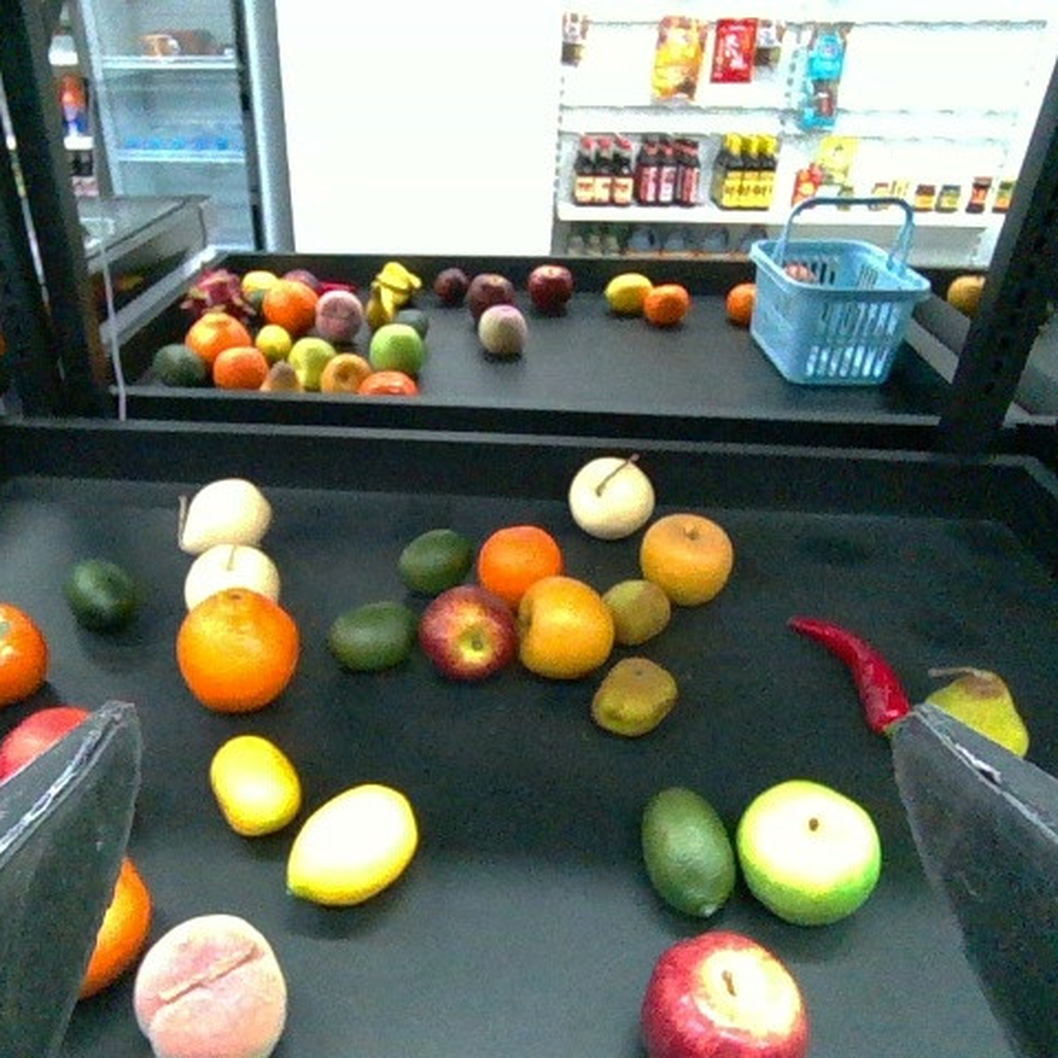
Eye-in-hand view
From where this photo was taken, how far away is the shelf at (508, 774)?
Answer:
~674 millimetres
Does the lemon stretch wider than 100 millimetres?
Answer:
No
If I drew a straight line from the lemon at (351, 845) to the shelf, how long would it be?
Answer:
~163 millimetres
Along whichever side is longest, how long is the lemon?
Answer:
~93 millimetres
